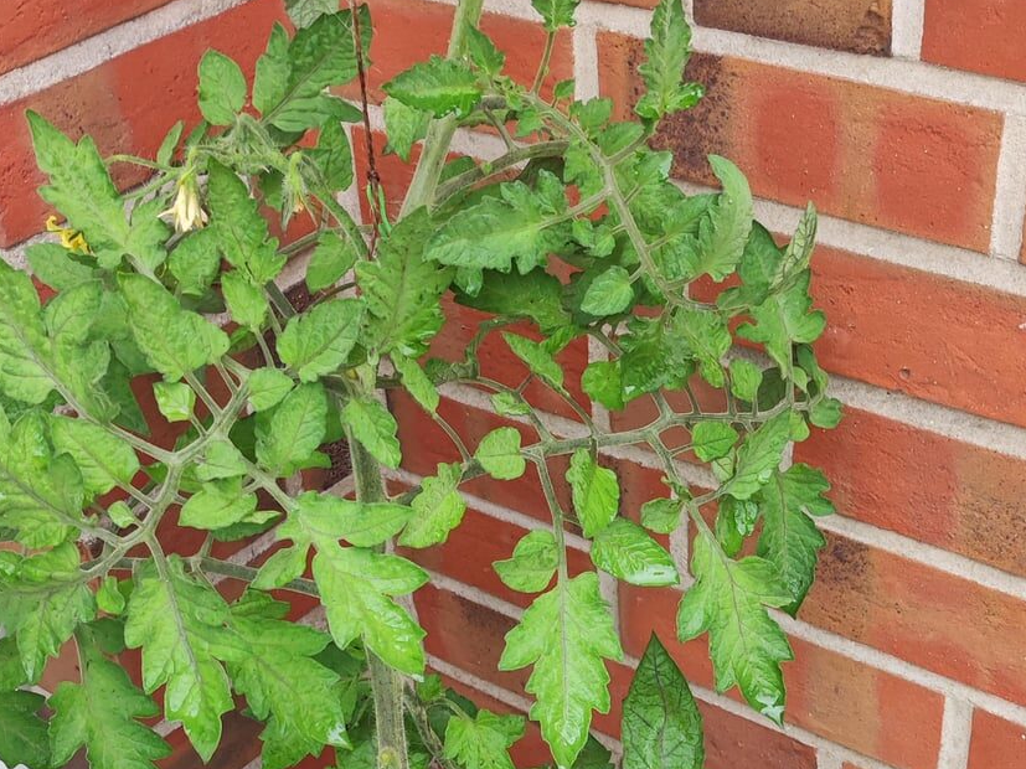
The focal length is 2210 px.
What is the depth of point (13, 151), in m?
1.163
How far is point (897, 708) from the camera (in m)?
1.269
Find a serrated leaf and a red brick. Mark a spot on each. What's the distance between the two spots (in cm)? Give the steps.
Serrated leaf: pixel (660, 752), depth: about 115.2 cm
Red brick: pixel (829, 143), depth: about 111.0 cm
Offset across the image: about 32.1 cm
Depth offset = 115.2 - 111.0 = 4.2 cm
Distance = sqrt(offset across the image^2 + depth offset^2) = sqrt(32.1^2 + 4.2^2) = 32.4 cm
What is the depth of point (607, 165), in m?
0.963
